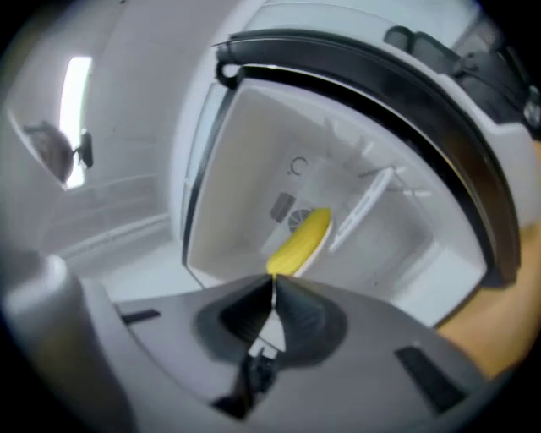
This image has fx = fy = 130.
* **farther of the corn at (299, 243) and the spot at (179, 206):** The spot at (179, 206)
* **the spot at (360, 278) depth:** 28.5 centimeters
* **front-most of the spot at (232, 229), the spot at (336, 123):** The spot at (336, 123)
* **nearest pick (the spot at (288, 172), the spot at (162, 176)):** The spot at (288, 172)
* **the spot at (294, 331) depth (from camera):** 7.7 centimeters
